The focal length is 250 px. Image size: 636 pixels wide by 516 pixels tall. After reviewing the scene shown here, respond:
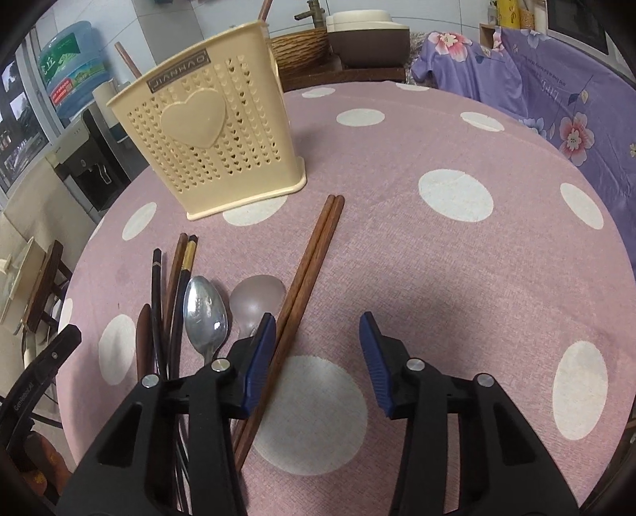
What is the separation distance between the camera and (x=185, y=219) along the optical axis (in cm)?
24.0

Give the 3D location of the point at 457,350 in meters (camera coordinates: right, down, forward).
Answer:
(0.079, 0.053, 0.114)

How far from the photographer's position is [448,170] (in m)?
0.20

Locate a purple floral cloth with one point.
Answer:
(556, 91)

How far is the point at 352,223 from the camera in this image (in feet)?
0.60

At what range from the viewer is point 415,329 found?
128 mm

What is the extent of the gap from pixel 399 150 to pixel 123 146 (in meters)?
0.92

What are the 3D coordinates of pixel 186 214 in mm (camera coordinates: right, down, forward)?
(-148, -48, 246)

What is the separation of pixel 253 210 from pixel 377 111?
0.804ft

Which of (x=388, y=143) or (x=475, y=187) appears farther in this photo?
(x=388, y=143)

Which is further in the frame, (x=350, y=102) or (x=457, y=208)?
(x=350, y=102)

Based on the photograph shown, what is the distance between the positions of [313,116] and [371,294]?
12.03 inches

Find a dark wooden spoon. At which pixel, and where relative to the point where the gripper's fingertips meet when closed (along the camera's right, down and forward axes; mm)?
[142,341], offset (-136, 29, 16)

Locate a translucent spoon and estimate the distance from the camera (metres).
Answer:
(256, 295), 0.159 metres

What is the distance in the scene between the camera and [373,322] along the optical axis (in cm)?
10.4

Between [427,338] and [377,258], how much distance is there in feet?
0.21

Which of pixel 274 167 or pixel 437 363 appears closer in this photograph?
pixel 437 363

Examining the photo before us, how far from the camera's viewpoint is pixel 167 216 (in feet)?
0.84

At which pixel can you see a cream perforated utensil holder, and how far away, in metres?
(211, 130), 0.161 metres

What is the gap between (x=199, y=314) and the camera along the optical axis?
0.14 m

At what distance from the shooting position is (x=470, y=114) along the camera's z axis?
10.75 inches

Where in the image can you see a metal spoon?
(204, 313)
